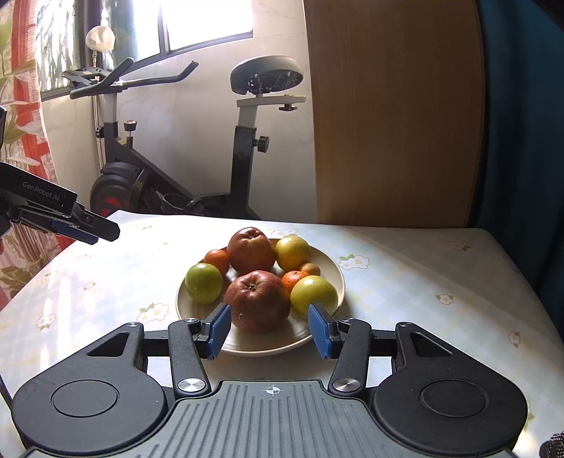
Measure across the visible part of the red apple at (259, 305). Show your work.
Real size: about 6.0 cm
Opposite edges: (246, 274), (270, 331)
Size in pixels = sqrt((270 - 246)^2 + (331 - 274)^2) = 62 px
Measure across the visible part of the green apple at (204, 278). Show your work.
Real size: about 4.6 cm
Opposite edges: (197, 301), (209, 264)
Size in pixels = sqrt((209 - 197)^2 + (301 - 264)^2) = 39 px
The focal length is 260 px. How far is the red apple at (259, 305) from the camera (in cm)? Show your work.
Depth = focal length * real size / size in pixels = 260 * 6.0 / 62 = 25.2 cm
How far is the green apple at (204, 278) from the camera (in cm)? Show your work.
Depth = focal length * real size / size in pixels = 260 * 4.6 / 39 = 30.7 cm
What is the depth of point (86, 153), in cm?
107.8
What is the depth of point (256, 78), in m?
0.580
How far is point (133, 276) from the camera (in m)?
0.376
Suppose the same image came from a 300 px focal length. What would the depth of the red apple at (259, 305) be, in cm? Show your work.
Depth = focal length * real size / size in pixels = 300 * 6.0 / 62 = 29.0 cm
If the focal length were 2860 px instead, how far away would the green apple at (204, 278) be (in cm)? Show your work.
Depth = focal length * real size / size in pixels = 2860 * 4.6 / 39 = 337.3 cm
